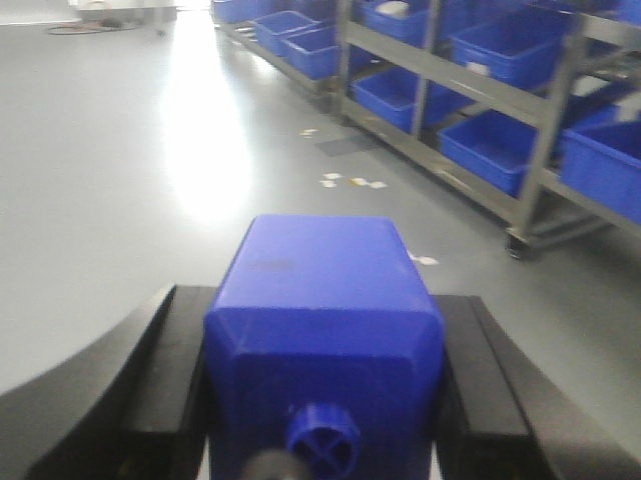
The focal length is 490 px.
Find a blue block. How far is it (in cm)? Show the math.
Position in the image: (324, 322)
Endpoints: (205, 347), (442, 347)
Size in pixels = 442 − 205 = 237 px
True size ≈ 4.1 cm
Distance from the camera = focal length × true size / size in pixels = 490 × 4.1 / 237 = 8.5 cm
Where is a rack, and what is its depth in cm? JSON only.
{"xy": [539, 112], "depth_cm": 148.6}
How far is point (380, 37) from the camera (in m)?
2.193
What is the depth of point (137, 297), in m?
1.597
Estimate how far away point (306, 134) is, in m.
2.686
